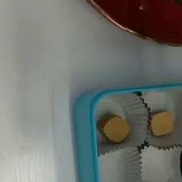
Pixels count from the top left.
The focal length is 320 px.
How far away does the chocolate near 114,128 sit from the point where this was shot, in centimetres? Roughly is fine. 33
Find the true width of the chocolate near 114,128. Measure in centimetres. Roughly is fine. 3
